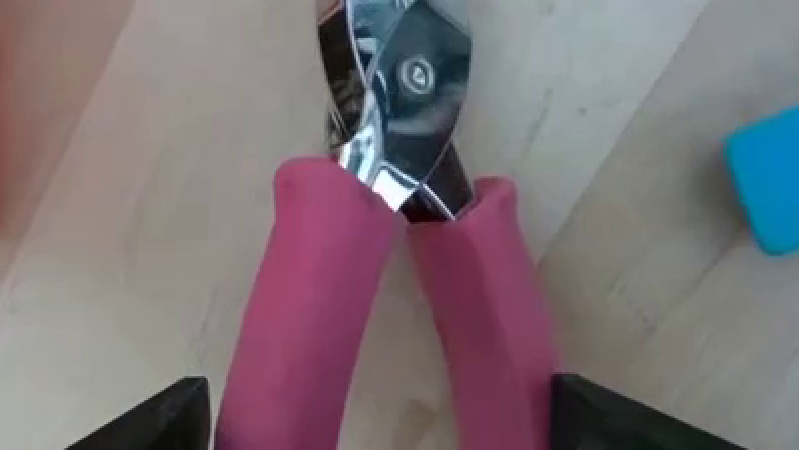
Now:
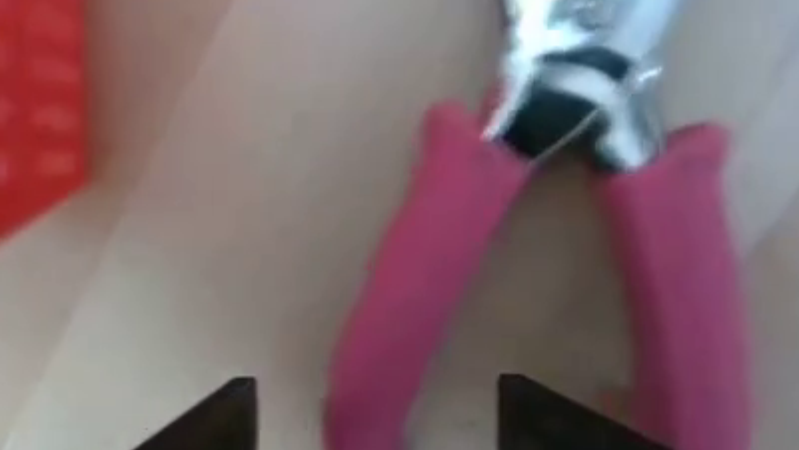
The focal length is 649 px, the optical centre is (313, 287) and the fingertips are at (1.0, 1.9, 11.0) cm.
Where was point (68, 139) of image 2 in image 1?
out of view
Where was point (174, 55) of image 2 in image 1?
[56, 123]
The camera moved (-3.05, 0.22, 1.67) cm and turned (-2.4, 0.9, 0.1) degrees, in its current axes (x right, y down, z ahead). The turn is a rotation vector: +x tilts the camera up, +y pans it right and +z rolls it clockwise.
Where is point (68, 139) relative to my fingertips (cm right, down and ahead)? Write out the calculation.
In image 1: out of view, so can't triangulate
Depth by eye: about 10.6 cm
Right of the camera = (x - centre x) * depth / focal length = (68 - 313) * 10.6 / 649 = -4.0 cm
Down from the camera = (y - centre y) * depth / focal length = (139 - 287) * 10.6 / 649 = -2.4 cm
From the fingertips = (right, down, depth) - fingertips = (-4.0, -2.4, 10.6) - (1.0, 1.9, 11.0) = (-5.0, -4.3, -0.4) cm
Between the fingers? no
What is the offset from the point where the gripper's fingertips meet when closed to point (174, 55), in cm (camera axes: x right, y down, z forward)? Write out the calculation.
In image 1: (56, 123)
Lens distortion: small
With the camera's turn undone = (56, 123) rotated by (2.4, -0.9, -0.1) degrees = (41, 93)
Parallax in x = 41 - 174 = -133 px
Pixels from centre = 41 - 313 = -272 px
Depth = (focal length * move right - pixels from centre * move ahead) / parallax = (649 * (-3.05) - (-272) * 1.67) / (-133) = (-1979.45 - (-454.24)) / (-133) = -1525.21 / (-133) = 11.5 cm
Right of the camera = (x - centre x) * depth / focal length = (174 - 313) * 11.5 / 649 = -2.5 cm
Down from the camera = (y - centre y) * depth / focal length = (55 - 287) * 11.5 / 649 = -4.1 cm
From the fingertips = (right, down, depth) - fingertips = (-2.5, -4.1, 11.5) - (1.0, 1.9, 11.0) = (-3.5, -6.0, 0.5) cm
Between the fingers? no
